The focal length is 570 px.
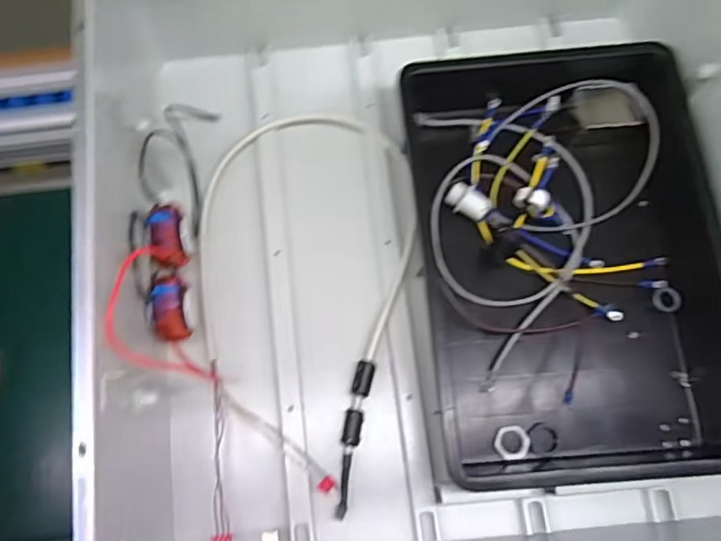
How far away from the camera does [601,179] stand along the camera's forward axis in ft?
2.19

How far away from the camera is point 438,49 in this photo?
0.72 meters

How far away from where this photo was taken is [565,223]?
0.66 metres

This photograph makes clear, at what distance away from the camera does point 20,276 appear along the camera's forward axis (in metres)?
0.96

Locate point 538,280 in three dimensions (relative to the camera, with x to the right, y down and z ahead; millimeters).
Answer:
(186, 13, 632)

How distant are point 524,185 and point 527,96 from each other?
0.357ft

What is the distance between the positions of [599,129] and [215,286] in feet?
1.52

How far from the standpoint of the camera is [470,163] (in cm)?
66.4

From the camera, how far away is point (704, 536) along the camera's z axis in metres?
0.64

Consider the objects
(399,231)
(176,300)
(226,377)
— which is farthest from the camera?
(399,231)

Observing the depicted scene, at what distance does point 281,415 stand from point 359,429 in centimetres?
8.3

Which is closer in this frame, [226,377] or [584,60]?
[226,377]

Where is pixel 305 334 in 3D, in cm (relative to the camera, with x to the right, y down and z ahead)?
(-6.2, 7.1, 61.2)

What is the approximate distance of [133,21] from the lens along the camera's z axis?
0.58m

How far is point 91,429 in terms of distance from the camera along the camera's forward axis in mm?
377

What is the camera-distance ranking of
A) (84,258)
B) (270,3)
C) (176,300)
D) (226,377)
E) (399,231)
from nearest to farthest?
1. (84,258)
2. (176,300)
3. (226,377)
4. (399,231)
5. (270,3)

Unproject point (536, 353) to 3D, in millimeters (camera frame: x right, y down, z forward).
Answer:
(183, 89, 622)

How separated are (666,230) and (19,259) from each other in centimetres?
99.4

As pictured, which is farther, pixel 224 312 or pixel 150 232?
pixel 224 312

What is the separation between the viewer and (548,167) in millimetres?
644

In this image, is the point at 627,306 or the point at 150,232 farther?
the point at 627,306

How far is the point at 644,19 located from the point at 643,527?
54.8 centimetres

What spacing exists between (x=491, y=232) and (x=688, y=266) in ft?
0.66
